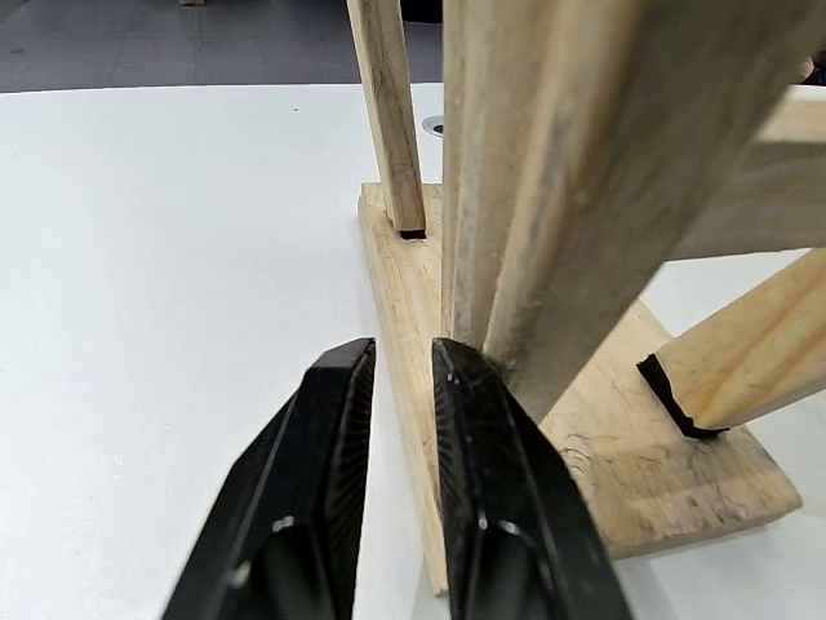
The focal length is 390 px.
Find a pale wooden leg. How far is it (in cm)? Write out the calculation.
Pixel: (382, 96)
Opposite edges: (370, 120), (412, 112)
Size in pixels = √((412 - 370)² + (120 - 112)²) = 43 px
Physical size ≈ 2.2 cm
Distance from the camera = focal length · physical size / size in pixels = 390 · 2.2 / 43 = 20.0 cm
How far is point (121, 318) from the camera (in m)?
0.196
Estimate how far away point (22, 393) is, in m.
0.163
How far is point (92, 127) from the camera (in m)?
0.318
